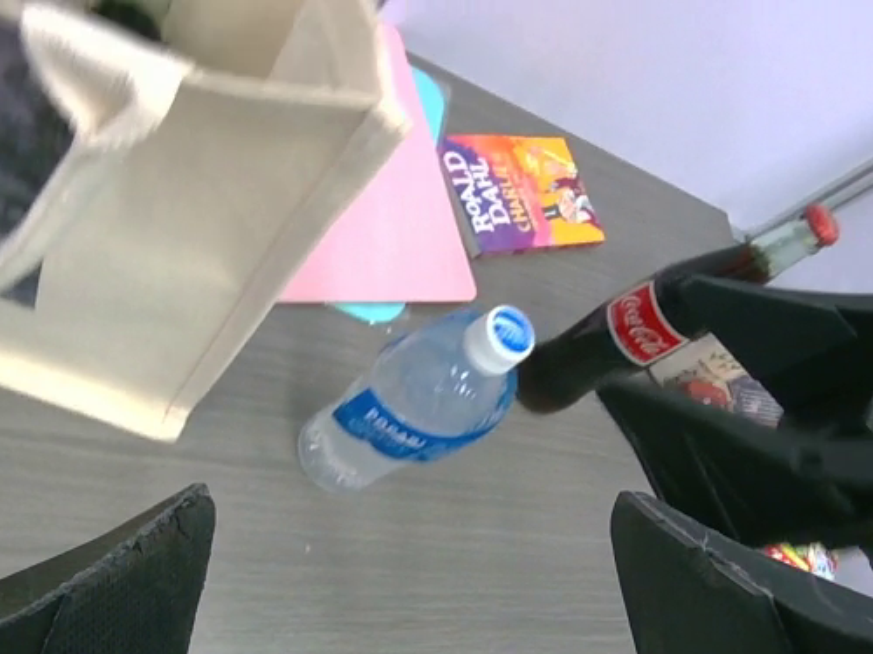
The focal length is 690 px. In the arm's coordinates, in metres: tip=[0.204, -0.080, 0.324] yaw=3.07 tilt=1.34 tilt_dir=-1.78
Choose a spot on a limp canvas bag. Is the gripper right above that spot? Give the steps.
Limp canvas bag: at (213, 140)
Spot straight below the gripper: (137, 647)
Gap right in the image: about -0.048 m (measured parallel to the ground, though from here the point appears right of the landing spot)
Gap up in the image: about 0.122 m
Image right, in the arm's axes = (cos(yaw), sin(yaw)) = (cos(3.07), sin(3.07)) = (-0.997, 0.072)
Image up, in the arm's axes = (-sin(yaw), cos(yaw)) = (-0.072, -0.997)
Move = gap right * image right + gap up * image up = -0.048 * (-0.997, 0.072) + 0.122 * (-0.072, -0.997) = (0.039, -0.125) m
Goal = tip + move = (0.204, -0.080) + (0.039, -0.125) = (0.243, -0.205) m
Distance to move = sqrt(0.039^2 + (-0.125)^2) = 0.131 m
Lined up (within 0.02 m)? 0.131 >= 0.02, so no
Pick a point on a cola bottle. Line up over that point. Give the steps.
Cola bottle: at (645, 323)
Spot straight below the gripper: (137, 647)
Gap right in the image: about 0.286 m
Gap up in the image: about 0.229 m
Image right, in the arm's axes = (cos(yaw), sin(yaw)) = (cos(3.07), sin(3.07)) = (-0.997, 0.072)
Image up, in the arm's axes = (-sin(yaw), cos(yaw)) = (-0.072, -0.997)
Move = gap right * image right + gap up * image up = 0.286 * (-0.997, 0.072) + 0.229 * (-0.072, -0.997) = (-0.302, -0.208) m
Goal = tip + move = (0.204, -0.080) + (-0.302, -0.208) = (-0.098, -0.288) m
Distance to move = sqrt((-0.302)^2 + (-0.208)^2) = 0.367 m
Already lined up (within 0.02 m)? 0.367 >= 0.02, so no
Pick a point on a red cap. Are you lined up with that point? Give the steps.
Red cap: at (823, 225)
Spot straight below the gripper: (137, 647)
Gap right in the image: about 0.306 m
Gap up in the image: about 0.237 m
Image right, in the arm's axes = (cos(yaw), sin(yaw)) = (cos(3.07), sin(3.07)) = (-0.997, 0.072)
Image up, in the arm's axes = (-sin(yaw), cos(yaw)) = (-0.072, -0.997)
Move = gap right * image right + gap up * image up = 0.306 * (-0.997, 0.072) + 0.237 * (-0.072, -0.997) = (-0.322, -0.214) m
Goal = tip + move = (0.204, -0.080) + (-0.322, -0.214) = (-0.118, -0.294) m
Distance to move = sqrt((-0.322)^2 + (-0.214)^2) = 0.387 m
Lined up (within 0.02 m)? 0.387 >= 0.02, so no
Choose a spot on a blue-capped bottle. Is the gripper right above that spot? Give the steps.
Blue-capped bottle: at (435, 393)
Spot straight below the gripper: (137, 647)
Gap right in the image: about 0.102 m
Gap up in the image: about 0.121 m
Image right, in the arm's axes = (cos(yaw), sin(yaw)) = (cos(3.07), sin(3.07)) = (-0.997, 0.072)
Image up, in the arm's axes = (-sin(yaw), cos(yaw)) = (-0.072, -0.997)
Move = gap right * image right + gap up * image up = 0.102 * (-0.997, 0.072) + 0.121 * (-0.072, -0.997) = (-0.110, -0.113) m
Goal = tip + move = (0.204, -0.080) + (-0.110, -0.113) = (0.094, -0.193) m
Distance to move = sqrt((-0.110)^2 + (-0.113)^2) = 0.158 m
Lined up (within 0.02 m)? 0.158 >= 0.02, so no
